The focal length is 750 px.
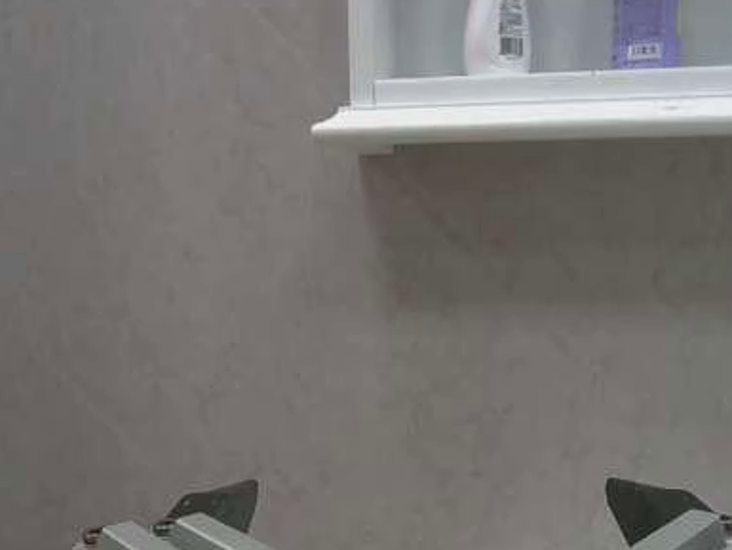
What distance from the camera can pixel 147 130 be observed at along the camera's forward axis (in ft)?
2.118

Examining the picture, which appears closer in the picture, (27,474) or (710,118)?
(710,118)

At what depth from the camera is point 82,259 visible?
26.33 inches

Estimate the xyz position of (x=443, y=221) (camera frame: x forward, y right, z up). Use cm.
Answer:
(59.4, 6.3, 4.2)

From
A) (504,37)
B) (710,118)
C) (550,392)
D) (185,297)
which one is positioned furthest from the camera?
(185,297)

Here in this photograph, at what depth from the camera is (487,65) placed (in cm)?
50.3

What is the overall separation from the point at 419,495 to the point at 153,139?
376 mm

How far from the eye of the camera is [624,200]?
0.560 m

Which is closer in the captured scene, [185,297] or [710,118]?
[710,118]

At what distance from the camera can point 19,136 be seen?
67.1cm

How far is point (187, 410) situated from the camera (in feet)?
2.165

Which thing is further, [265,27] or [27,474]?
[27,474]

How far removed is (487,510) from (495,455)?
0.160ft

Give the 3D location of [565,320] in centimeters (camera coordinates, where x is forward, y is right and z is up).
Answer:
(57.8, 15.7, -3.6)

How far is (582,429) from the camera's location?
22.93 inches

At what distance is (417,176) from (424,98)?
4.33 inches

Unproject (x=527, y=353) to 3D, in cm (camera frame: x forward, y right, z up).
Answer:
(58.7, 13.0, -6.3)

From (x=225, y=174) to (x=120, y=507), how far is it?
32.2cm

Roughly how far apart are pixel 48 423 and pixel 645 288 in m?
0.539

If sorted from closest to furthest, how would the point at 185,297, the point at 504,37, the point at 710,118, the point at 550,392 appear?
1. the point at 710,118
2. the point at 504,37
3. the point at 550,392
4. the point at 185,297

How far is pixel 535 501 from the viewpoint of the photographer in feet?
1.957

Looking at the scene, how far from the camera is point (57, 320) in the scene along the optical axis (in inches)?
26.72

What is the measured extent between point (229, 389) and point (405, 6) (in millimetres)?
347
